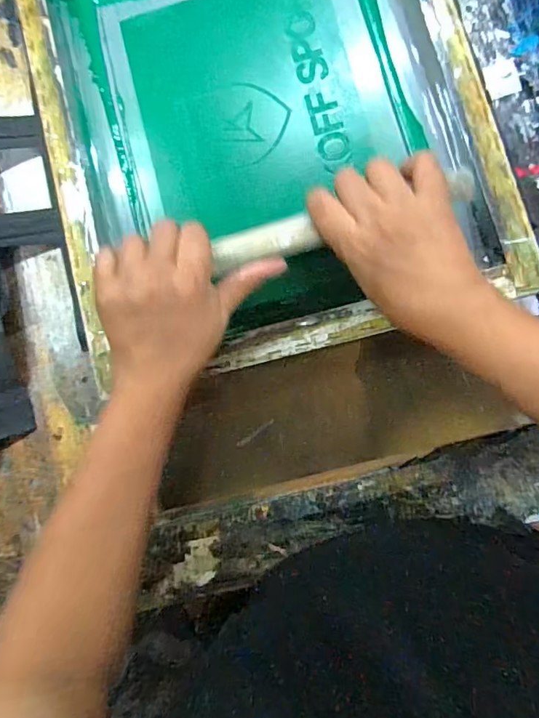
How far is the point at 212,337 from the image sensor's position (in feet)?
1.207

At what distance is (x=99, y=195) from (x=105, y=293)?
18.3cm

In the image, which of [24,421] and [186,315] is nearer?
[186,315]

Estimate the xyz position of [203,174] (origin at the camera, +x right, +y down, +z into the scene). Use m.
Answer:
(-0.069, -0.192, 0.481)

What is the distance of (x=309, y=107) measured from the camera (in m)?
0.462

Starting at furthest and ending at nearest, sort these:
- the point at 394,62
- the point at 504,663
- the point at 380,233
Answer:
the point at 394,62 → the point at 504,663 → the point at 380,233

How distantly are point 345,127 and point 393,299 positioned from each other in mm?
225

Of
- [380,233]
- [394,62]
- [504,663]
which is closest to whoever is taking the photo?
[380,233]

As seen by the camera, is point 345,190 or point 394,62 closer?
point 345,190

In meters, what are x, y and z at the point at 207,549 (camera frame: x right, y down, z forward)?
(-0.058, 0.172, 0.466)

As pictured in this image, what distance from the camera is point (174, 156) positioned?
0.481 m

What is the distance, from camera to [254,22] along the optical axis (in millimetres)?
471

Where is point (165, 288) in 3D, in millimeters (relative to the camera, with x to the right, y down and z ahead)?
(-72, -51, 331)

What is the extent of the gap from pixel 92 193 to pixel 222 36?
215 mm

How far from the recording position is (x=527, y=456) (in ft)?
1.451

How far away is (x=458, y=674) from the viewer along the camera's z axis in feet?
1.290

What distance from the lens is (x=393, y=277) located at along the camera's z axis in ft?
1.095

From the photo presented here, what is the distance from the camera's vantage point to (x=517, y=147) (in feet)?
1.465

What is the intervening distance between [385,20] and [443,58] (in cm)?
8.7

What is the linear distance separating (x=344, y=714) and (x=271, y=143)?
0.499 metres

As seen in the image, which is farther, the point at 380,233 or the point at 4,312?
the point at 4,312

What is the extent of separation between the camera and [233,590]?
462 mm

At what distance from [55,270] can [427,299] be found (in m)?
0.369
